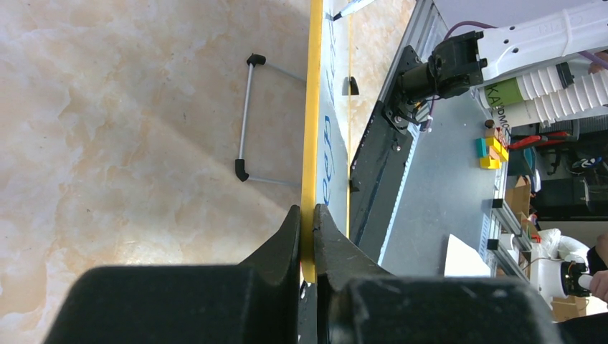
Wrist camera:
(1) side-to-side offset of the yellow strip at pixel (313, 75) from fingertips
Reply in plain English.
Solution: It's 0.2 cm to the right.
(2) Determine if the end effector, advanced 4 cm along its pointing direction, would still be short of the yellow strip at pixel (313, 75).
Solution: Yes
